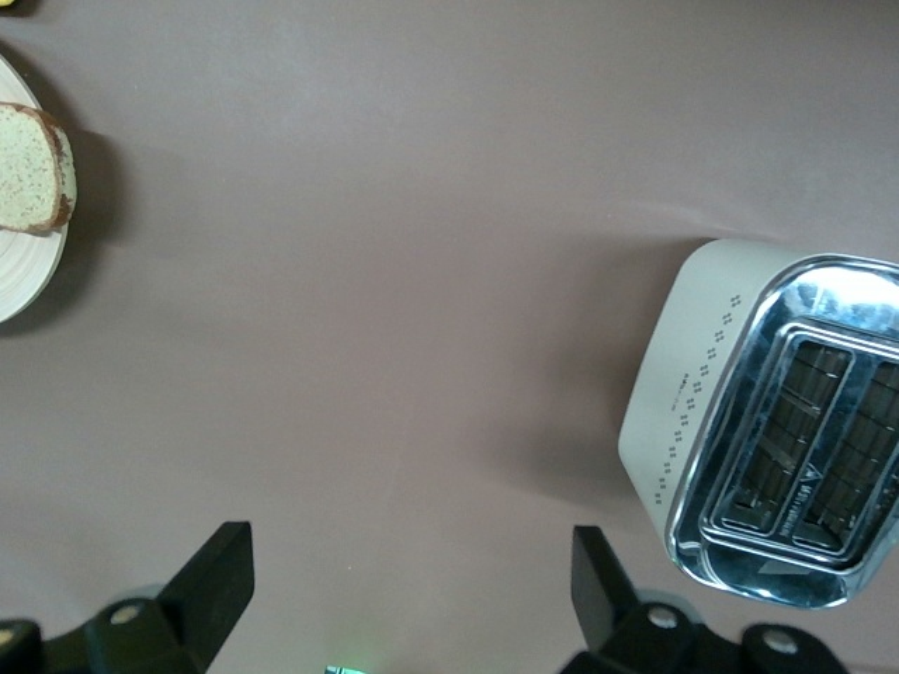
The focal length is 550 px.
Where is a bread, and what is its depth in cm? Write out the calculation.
Pixel: (38, 193)
Opposite edges: (37, 110), (37, 232)
Span in the image = 232 − 110 = 122 px
Actual span ≈ 10.5 cm
Distance from the camera = focal length × actual span ÷ span in the image = 550 × 10.5 ÷ 122 = 47.3 cm
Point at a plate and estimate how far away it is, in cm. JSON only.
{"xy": [30, 256], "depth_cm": 51.1}
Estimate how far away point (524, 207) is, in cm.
50.4
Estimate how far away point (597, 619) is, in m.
0.12
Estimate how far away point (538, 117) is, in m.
0.48
